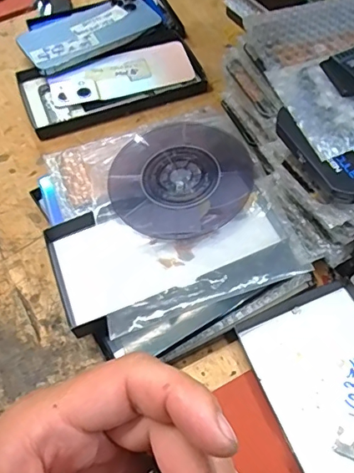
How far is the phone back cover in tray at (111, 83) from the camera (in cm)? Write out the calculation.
Opposite edges: (24, 108), (196, 58)
Actual span: about 20.1 cm
Span in the image = sqrt((196 - 24)^2 + (108 - 58)^2) = 179 px
Focal length: about 480 px
Depth = focal length * actual span / span in the image = 480 * 20.1 / 179 = 53.9 cm
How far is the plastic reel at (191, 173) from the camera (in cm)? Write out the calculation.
Opposite edges: (107, 181), (255, 181)
Actual span: about 12.9 cm
Span in the image = 255 - 107 = 148 px
Depth = focal length * actual span / span in the image = 480 * 12.9 / 148 = 41.8 cm
